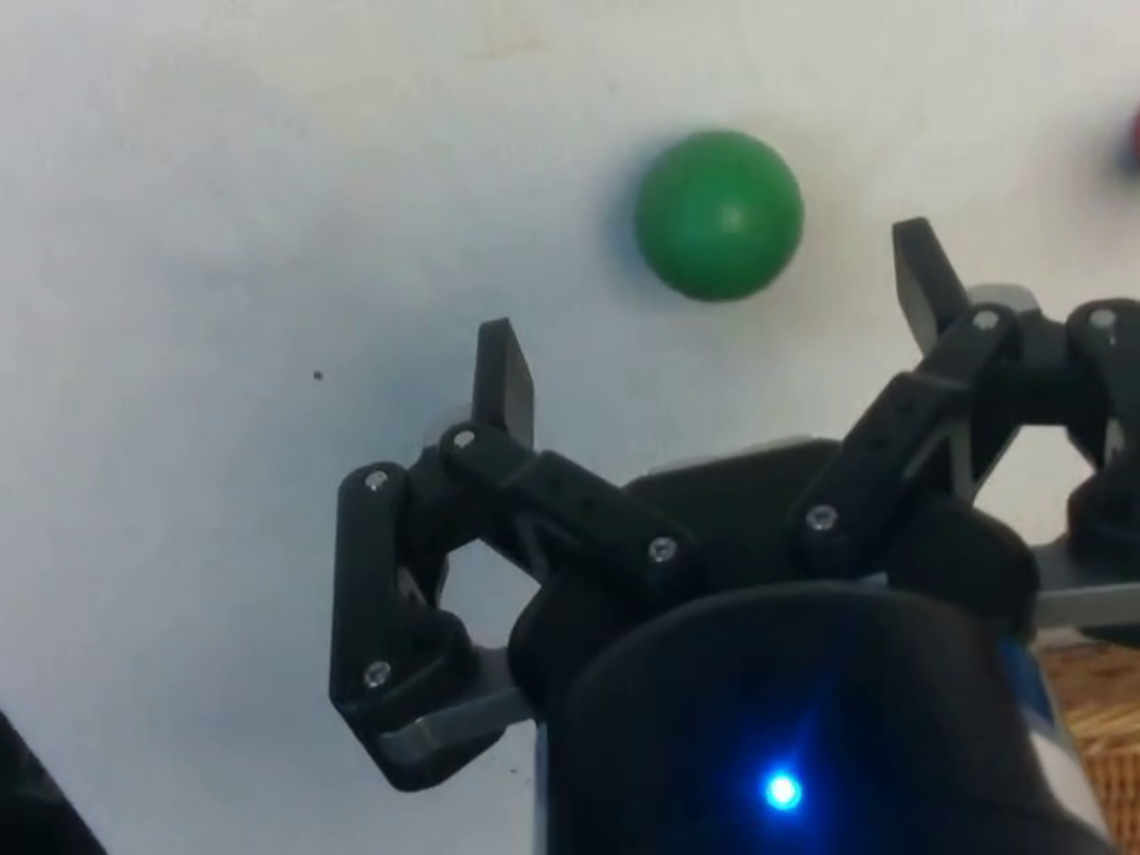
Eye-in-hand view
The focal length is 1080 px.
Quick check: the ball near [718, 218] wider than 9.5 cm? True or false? false
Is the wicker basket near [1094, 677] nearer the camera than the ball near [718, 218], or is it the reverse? the ball
